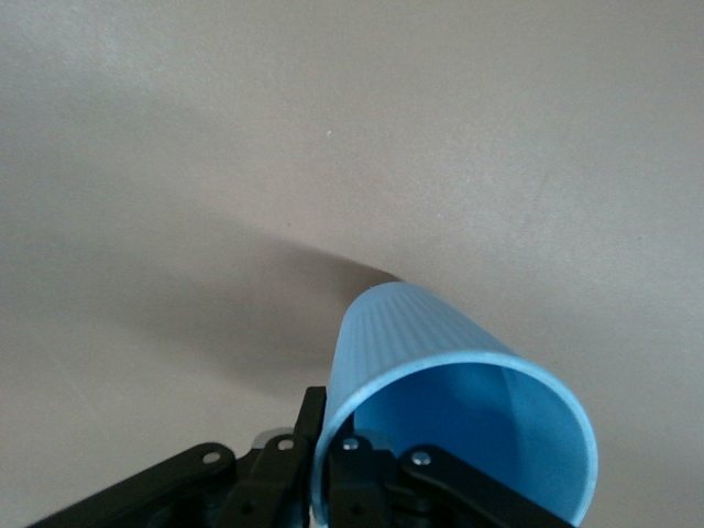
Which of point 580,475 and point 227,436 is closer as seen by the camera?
point 580,475

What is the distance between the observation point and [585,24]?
201 millimetres

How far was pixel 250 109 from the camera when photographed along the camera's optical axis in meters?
0.195

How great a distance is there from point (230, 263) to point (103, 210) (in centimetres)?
6.3

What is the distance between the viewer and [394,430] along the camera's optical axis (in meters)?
0.191

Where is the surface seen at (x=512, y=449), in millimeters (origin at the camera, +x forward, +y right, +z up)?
(154, 57, -66)

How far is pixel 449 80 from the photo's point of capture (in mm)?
201

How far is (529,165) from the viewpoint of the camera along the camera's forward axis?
8.46 inches

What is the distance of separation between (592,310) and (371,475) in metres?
0.190

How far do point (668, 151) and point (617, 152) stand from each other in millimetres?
28

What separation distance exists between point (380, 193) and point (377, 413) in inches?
4.14

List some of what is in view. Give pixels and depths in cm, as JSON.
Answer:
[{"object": "cup", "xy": [440, 375], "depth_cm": 21.0}]

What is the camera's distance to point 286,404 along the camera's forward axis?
0.233 metres

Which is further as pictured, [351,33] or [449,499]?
[351,33]

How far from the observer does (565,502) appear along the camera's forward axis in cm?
12.6

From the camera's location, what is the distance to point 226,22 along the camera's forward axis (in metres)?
0.185

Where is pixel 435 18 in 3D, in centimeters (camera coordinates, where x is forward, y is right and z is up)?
(19.3, 3.6, 11.5)

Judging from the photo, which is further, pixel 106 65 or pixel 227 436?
pixel 227 436
